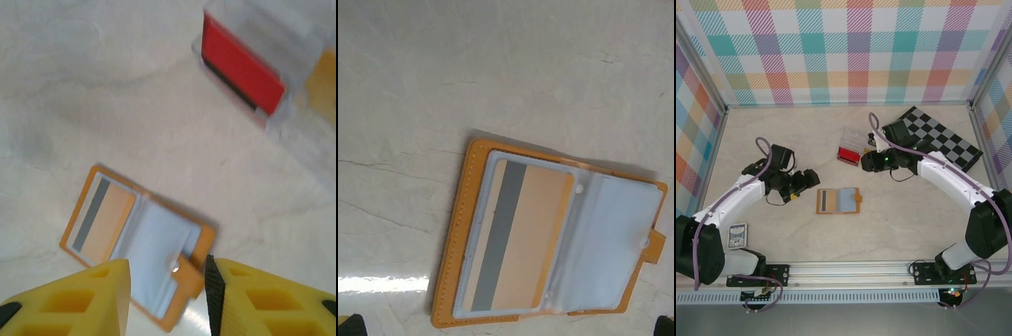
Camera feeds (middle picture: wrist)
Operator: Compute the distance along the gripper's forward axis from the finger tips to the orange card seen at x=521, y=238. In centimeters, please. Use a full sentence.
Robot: The axial distance from the jaws to the orange card seen at x=521, y=238 is 10.0 centimeters.
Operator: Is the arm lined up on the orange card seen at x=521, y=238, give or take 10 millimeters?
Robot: No
